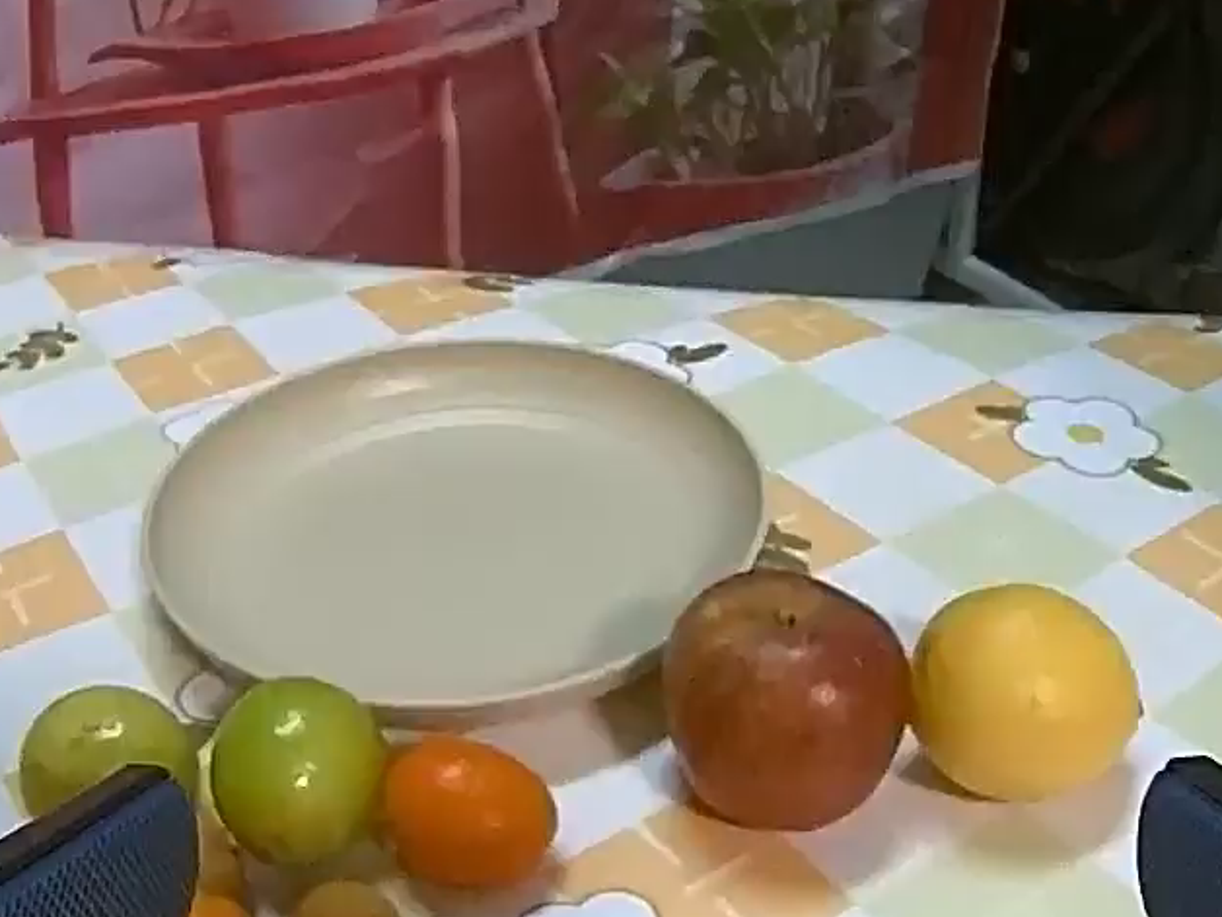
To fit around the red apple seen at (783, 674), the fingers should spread 6.1 centimetres.
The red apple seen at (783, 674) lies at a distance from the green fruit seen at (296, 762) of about 12.2 centimetres.
